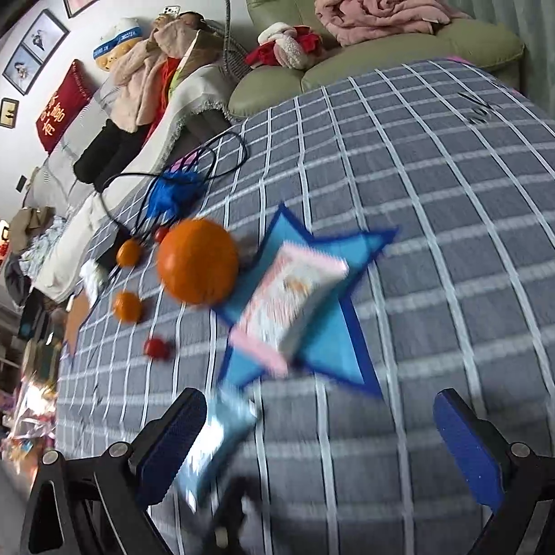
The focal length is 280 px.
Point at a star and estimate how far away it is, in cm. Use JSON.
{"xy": [332, 349], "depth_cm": 16.3}
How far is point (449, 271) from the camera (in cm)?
15.3
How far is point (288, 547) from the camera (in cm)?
12.1
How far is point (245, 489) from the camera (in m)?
0.146
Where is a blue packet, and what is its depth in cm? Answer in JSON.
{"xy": [231, 416], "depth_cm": 16.0}
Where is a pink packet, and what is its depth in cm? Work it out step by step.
Location: (269, 330)
Endpoints: (254, 358), (318, 252)
Size in pixels = √((318 - 254)² + (358 - 252)²) = 124 px
Actual size ≈ 7.9 cm
Distance = focal length × actual size / size in pixels = 280 × 7.9 / 124 = 17.8 cm
